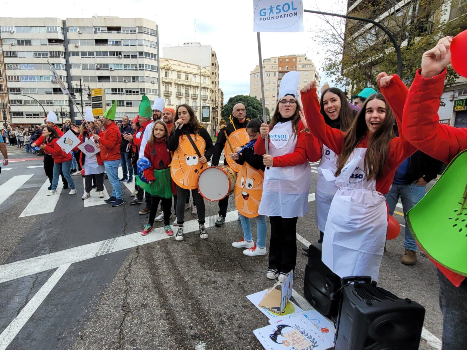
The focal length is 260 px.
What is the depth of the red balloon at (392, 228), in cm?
208.2
